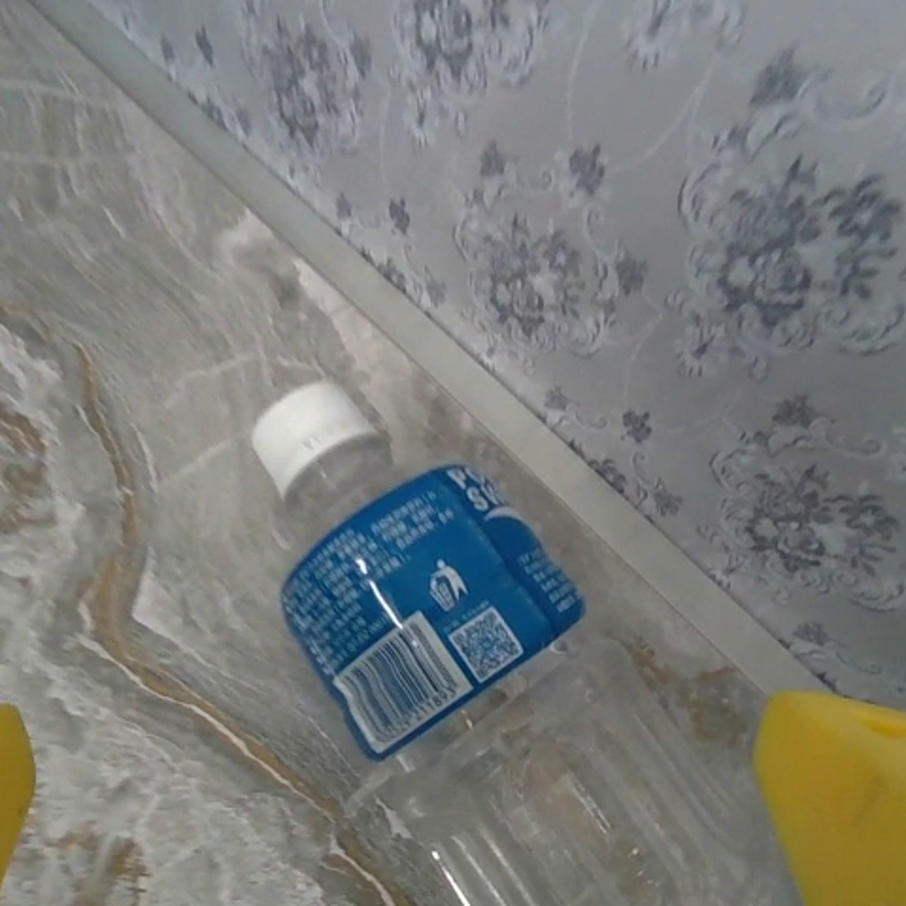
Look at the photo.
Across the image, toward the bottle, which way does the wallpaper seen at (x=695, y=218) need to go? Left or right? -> left
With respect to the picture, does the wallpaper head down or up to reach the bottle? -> down
